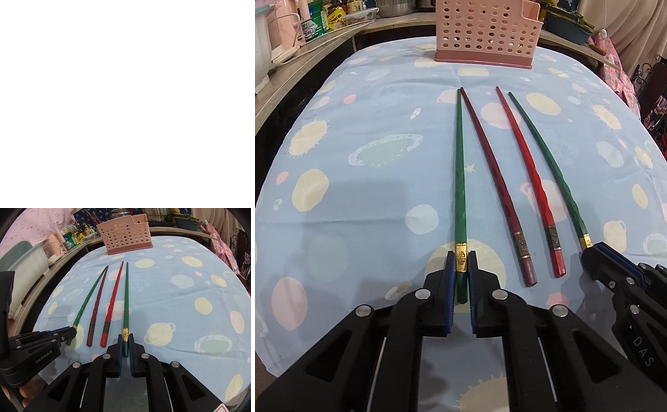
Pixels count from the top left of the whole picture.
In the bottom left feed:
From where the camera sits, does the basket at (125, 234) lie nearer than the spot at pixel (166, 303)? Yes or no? no
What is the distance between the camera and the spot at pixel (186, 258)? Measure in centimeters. ~20.9 cm
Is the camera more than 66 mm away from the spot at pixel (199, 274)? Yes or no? yes
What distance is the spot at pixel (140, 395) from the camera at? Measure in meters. ~0.082 m
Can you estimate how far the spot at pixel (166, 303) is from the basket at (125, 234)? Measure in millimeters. ~299 mm
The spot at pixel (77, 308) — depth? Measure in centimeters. ~19.9 cm
